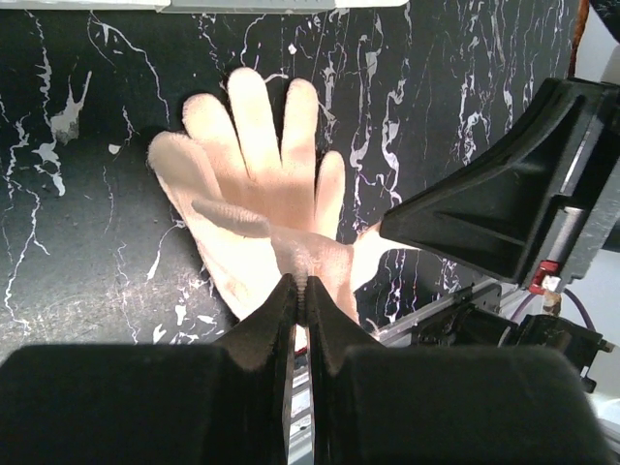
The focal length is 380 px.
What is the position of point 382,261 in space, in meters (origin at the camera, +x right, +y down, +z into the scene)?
(0.078, 0.025, 0.373)

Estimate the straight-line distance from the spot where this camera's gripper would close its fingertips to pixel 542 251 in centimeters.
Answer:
12.3

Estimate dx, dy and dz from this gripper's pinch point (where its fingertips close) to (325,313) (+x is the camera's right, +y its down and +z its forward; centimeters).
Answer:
(0.7, 0.2, -4.8)

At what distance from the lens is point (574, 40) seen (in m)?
0.59

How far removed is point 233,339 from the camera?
0.08m

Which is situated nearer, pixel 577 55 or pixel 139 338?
pixel 139 338

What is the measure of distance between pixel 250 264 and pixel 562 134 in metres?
0.16

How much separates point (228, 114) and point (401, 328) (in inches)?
11.87

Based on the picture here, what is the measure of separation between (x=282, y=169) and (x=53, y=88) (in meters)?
0.14

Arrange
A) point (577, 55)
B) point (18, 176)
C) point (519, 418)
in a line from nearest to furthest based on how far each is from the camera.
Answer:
point (519, 418), point (18, 176), point (577, 55)

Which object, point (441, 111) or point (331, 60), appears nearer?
point (331, 60)

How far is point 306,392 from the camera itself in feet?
1.14

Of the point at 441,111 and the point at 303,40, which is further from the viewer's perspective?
the point at 441,111

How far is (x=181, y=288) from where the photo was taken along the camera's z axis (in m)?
0.25

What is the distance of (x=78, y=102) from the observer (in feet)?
0.63

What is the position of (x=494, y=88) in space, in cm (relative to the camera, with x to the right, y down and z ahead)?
(22.1, -17.0, 43.4)

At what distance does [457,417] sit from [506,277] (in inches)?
7.76

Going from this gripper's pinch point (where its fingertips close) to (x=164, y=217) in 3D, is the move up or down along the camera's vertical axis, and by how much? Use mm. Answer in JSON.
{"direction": "up", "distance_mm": 30}

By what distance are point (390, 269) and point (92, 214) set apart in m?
0.28

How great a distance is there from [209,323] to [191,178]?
0.11 meters

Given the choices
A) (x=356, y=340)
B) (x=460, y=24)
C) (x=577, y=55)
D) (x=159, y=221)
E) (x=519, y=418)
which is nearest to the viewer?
(x=519, y=418)

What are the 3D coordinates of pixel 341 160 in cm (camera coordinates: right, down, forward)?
(3.1, -6.0, 30.4)

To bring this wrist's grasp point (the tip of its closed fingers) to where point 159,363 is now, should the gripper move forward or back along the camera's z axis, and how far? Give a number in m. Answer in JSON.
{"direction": "back", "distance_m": 0.116}

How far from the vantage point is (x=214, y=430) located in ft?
0.12

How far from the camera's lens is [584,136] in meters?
0.16

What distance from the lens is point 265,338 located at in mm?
84

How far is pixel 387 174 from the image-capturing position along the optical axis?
1.145ft
